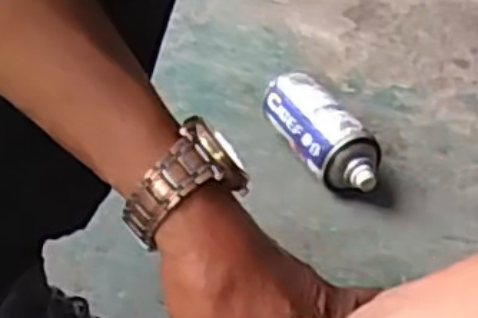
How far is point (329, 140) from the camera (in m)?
0.764
